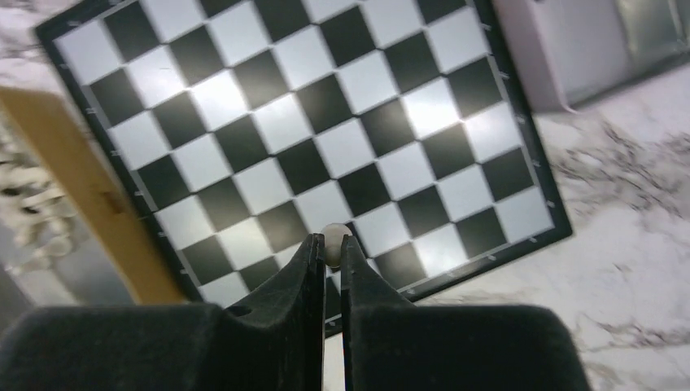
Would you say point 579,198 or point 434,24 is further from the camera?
point 579,198

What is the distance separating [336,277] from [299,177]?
77 millimetres

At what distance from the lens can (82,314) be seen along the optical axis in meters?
0.03

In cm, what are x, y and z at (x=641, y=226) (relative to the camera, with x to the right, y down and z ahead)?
(22.4, 2.2, 26.5)

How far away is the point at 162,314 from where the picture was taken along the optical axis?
0.03 m

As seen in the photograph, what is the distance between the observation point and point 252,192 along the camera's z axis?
0.812 ft

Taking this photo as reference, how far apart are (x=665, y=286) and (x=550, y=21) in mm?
223

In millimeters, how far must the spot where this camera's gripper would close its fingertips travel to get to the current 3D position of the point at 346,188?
100

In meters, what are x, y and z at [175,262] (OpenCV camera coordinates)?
(-0.127, 0.048, 0.259)

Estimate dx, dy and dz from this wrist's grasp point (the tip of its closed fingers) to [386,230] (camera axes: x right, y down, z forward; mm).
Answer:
(34, 4, 102)

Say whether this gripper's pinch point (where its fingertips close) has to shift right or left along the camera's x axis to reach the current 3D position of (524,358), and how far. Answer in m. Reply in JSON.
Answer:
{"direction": "right", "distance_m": 0.021}

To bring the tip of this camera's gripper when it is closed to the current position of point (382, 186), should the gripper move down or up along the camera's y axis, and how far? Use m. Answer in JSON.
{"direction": "up", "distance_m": 0.026}

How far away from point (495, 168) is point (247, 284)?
196 millimetres

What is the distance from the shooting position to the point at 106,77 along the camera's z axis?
0.23 meters

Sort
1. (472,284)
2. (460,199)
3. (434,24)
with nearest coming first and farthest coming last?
(434,24) < (460,199) < (472,284)

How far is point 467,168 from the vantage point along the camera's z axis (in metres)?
0.24

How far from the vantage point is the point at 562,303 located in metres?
0.28

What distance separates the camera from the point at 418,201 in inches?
9.74

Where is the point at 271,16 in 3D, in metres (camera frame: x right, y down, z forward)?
(-0.048, -0.116, 0.225)

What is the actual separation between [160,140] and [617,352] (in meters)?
0.39

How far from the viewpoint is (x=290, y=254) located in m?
0.26

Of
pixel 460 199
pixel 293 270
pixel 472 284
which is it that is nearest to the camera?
pixel 293 270

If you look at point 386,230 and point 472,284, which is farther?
point 472,284

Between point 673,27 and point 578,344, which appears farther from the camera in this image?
point 578,344

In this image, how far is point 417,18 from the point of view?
0.22 meters

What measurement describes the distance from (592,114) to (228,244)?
0.28m

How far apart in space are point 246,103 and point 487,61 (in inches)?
6.36
